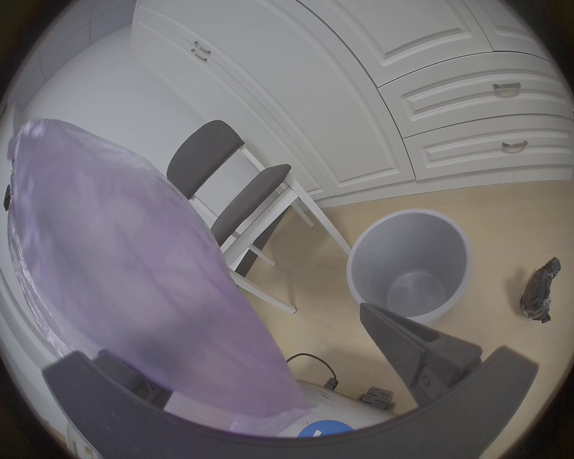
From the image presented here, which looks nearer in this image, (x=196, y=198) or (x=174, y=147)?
(x=196, y=198)

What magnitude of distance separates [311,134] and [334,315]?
2.274 ft

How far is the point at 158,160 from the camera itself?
76.6cm

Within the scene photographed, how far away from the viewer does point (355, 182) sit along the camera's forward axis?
0.663 m

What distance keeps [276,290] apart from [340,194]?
1.992 feet

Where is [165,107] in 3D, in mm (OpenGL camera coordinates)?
(-862, 862, -727)

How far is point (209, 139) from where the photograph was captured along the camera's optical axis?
59.1cm

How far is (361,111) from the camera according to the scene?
39.9cm

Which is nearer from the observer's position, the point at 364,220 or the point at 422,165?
the point at 422,165

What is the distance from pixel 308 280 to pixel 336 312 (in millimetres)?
208

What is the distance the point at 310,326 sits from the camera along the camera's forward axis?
20.20 inches

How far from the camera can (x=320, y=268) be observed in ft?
2.185

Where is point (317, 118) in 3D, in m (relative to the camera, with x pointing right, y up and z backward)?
(0.111, 0.417, -0.498)

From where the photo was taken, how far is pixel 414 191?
529 mm

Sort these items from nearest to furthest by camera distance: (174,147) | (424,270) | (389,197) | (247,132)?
(424,270)
(389,197)
(247,132)
(174,147)

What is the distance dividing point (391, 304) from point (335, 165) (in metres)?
0.577

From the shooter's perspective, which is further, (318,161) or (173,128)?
(173,128)

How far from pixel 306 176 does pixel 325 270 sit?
48.5 cm

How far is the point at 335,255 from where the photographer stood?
2.160 feet

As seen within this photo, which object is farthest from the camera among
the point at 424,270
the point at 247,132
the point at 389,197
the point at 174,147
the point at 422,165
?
the point at 174,147

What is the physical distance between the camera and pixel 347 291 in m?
0.510

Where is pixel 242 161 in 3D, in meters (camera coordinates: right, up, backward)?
(-0.343, 0.518, -1.097)

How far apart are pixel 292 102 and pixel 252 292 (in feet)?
2.311
